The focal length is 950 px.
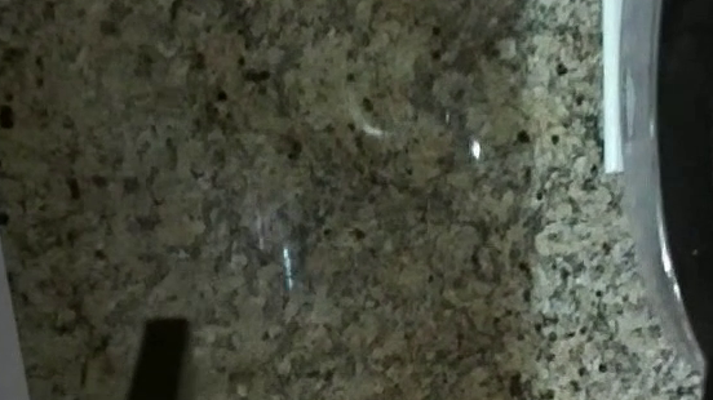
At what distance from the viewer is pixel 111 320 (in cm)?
49.5

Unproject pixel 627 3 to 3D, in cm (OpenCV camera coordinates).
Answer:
(10.5, -7.7, 38.8)

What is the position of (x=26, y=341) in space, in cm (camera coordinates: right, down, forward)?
(-17.6, 7.5, 48.7)

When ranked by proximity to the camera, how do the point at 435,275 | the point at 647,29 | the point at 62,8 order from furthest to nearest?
the point at 435,275
the point at 62,8
the point at 647,29

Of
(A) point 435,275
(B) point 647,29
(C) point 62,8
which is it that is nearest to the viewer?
(B) point 647,29

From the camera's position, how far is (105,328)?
0.49 meters

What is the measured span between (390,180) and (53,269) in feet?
0.60

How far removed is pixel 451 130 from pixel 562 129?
6.1 cm

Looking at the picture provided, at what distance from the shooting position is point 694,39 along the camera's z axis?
1.062 feet

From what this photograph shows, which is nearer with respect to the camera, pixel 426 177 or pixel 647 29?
pixel 647 29

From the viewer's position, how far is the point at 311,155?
49.9 centimetres

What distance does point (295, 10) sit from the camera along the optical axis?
0.48 metres

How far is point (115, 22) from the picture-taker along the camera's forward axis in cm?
46.4

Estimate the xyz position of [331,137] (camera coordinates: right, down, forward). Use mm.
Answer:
(-14, -32, 499)

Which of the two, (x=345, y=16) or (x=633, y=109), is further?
(x=345, y=16)

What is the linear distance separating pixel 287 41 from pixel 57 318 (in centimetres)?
18.8

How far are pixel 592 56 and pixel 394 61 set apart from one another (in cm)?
10.6

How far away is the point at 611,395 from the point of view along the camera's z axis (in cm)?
56.9

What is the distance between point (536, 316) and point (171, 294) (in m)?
0.21

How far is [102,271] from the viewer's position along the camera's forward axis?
488 mm

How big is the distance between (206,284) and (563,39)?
22.8 cm

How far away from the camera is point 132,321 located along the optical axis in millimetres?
497

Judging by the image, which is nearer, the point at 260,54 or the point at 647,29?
the point at 647,29
